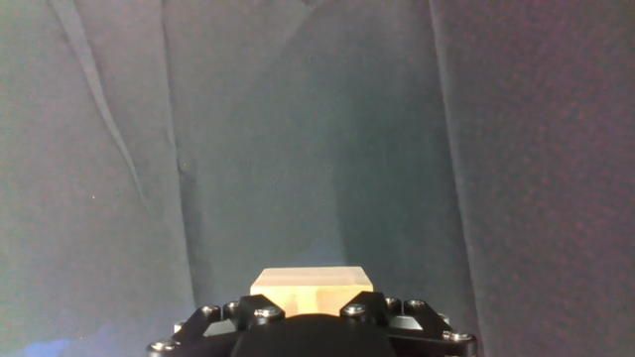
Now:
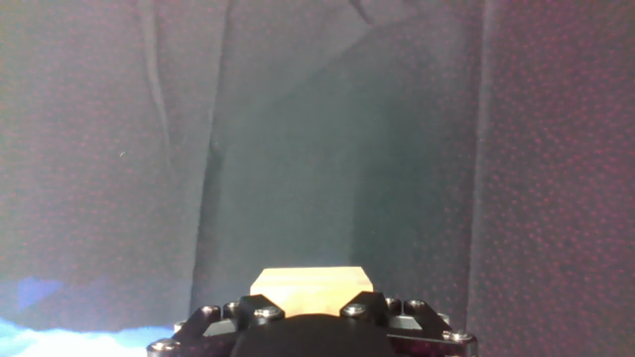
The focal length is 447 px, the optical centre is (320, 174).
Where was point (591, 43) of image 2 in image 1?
out of view
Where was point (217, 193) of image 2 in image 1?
[198, 214]
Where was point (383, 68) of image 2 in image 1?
[334, 48]
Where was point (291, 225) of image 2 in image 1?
[279, 228]
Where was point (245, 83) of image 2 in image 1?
[199, 96]
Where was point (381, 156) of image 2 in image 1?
[353, 137]
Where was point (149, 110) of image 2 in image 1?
[109, 146]
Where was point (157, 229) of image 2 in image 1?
[147, 263]
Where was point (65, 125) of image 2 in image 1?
[30, 181]
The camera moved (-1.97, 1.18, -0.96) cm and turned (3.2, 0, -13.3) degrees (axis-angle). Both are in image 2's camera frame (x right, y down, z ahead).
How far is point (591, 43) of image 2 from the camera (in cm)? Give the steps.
Match in image 1: out of view, so can't triangulate
Depth: about 36.5 cm
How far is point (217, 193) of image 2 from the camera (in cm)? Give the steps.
Match in image 1: (198, 214)
Lens distortion: small
Without the rotation = (198, 214) rotated by (-3.2, 0, 13.3) degrees = (189, 210)
Disparity in x = 189 - 217 = -28 px
Pixels from centre = 189 - 320 = -131 px
Depth = (focal length * move right - pixels from centre * move ahead) / disparity = (447 * (-1.97) - (-131) * (-0.96)) / (-28) = (-880.59 - 125.76) / (-28) = -1006.35 / (-28) = 35.9 cm
